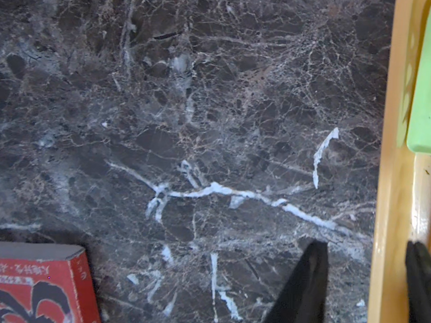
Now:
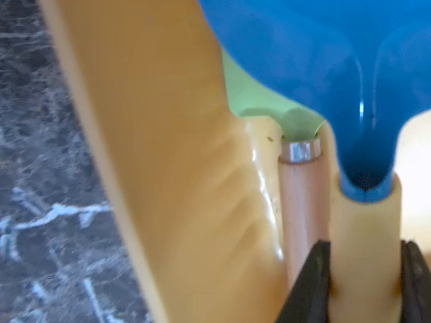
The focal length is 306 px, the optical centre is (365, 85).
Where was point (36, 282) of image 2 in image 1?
[167, 246]
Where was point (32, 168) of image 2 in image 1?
[206, 148]
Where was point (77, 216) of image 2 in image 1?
[229, 197]
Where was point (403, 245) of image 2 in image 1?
on the gripper
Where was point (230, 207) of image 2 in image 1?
[395, 223]
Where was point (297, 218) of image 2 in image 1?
out of view
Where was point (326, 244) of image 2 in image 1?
on the gripper
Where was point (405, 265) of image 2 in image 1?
on the gripper
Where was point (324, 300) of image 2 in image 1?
on the gripper
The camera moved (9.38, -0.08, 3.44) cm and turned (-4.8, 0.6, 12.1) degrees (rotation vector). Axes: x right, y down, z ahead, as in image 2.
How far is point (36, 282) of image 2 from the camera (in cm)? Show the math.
In image 1: (167, 246)
Lens distortion: small, but non-square pixels can throw off triangulation
Depth by eye: about 20.3 cm
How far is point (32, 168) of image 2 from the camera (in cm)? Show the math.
In image 1: (206, 148)
Lens distortion: small, but non-square pixels can throw off triangulation
Depth by eye: about 18.0 cm
